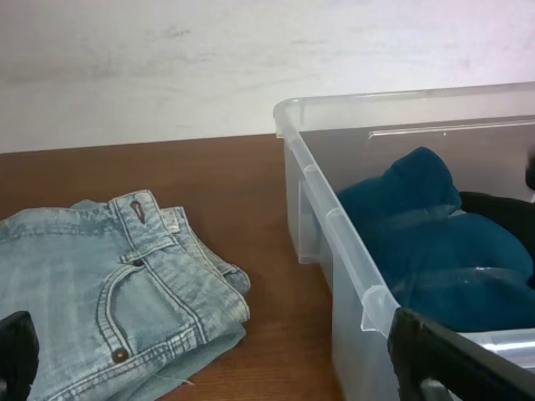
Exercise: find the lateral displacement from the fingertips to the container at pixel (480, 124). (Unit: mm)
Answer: right 264
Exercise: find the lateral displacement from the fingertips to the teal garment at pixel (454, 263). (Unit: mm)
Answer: right 166
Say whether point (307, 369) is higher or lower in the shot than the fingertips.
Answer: lower
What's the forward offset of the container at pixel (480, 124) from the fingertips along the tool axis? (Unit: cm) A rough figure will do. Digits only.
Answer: 28
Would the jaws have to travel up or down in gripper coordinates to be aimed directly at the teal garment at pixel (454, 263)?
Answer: down
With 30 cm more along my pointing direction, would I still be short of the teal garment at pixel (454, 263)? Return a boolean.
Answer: false
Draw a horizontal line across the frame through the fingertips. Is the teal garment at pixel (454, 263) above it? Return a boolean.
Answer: true
